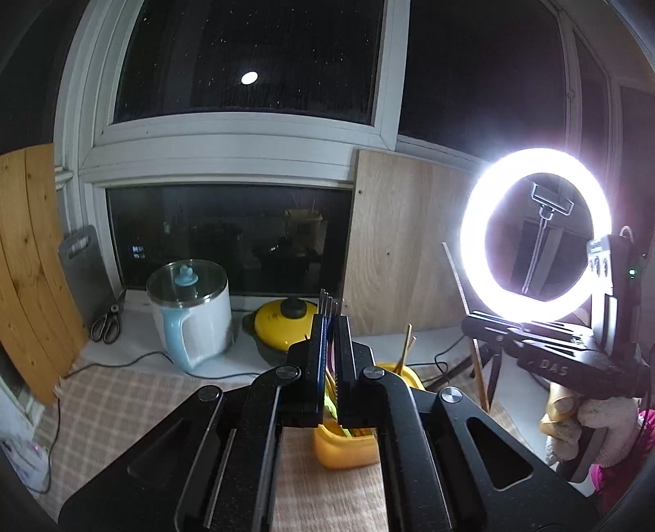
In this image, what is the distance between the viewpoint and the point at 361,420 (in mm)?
66

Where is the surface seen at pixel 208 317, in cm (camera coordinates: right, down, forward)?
(-21.2, 10.4, 40.3)

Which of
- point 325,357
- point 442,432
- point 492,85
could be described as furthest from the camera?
point 492,85

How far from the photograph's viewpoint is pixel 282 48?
1.214 ft

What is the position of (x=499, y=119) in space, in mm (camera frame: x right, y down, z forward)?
(499, -408, 528)

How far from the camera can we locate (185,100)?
373 millimetres

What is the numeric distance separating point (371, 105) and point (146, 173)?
19.09 inches

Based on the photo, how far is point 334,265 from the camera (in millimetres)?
637

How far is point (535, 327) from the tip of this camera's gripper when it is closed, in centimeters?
20.2

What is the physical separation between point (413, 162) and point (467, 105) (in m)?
0.286

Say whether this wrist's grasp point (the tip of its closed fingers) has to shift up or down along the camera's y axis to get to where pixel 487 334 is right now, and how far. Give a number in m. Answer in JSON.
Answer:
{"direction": "down", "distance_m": 0.026}

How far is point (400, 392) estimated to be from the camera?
68mm

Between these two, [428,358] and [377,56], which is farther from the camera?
[428,358]

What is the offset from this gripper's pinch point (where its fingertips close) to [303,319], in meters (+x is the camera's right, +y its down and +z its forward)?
(-0.047, 0.077, 0.322)

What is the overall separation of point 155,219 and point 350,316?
20.31 inches

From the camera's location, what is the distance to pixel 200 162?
413mm

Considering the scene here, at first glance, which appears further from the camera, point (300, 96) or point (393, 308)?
point (393, 308)

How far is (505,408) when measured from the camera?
1.196 feet

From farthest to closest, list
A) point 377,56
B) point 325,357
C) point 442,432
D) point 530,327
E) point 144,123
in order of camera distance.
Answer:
1. point 377,56
2. point 144,123
3. point 530,327
4. point 325,357
5. point 442,432

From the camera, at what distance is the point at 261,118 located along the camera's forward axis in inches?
16.05

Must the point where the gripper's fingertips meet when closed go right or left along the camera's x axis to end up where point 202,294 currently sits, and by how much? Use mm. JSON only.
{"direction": "left", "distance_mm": 218}

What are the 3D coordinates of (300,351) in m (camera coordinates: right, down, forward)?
(-0.011, 0.036, 0.094)

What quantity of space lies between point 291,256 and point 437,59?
24.89 inches

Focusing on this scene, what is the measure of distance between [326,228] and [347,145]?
0.672ft

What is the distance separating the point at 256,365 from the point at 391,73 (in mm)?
657

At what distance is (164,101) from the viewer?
36.0 centimetres

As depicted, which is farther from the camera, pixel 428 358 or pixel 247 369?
pixel 428 358
